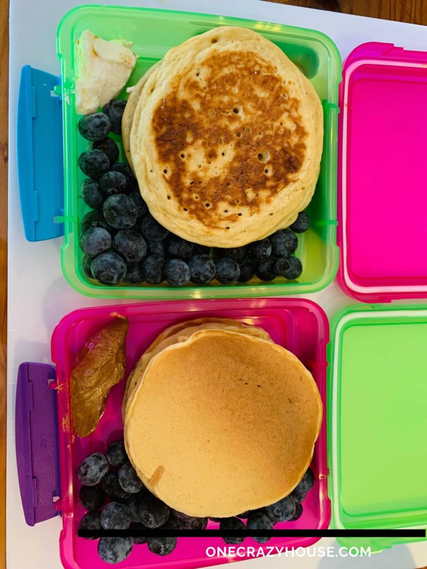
Input: What width must the gripper clear to close on the pale pancake at (226, 139)? (Unit: meters) Round it.
Output: 0.11 m
Input: How much length does the purple plastic latch at (38, 442) have? (Unit: meters) Round it.
Output: 0.08 m
Input: Is the blueberry at (109, 268)'s width under 0.0073 m? True or false?
Output: False
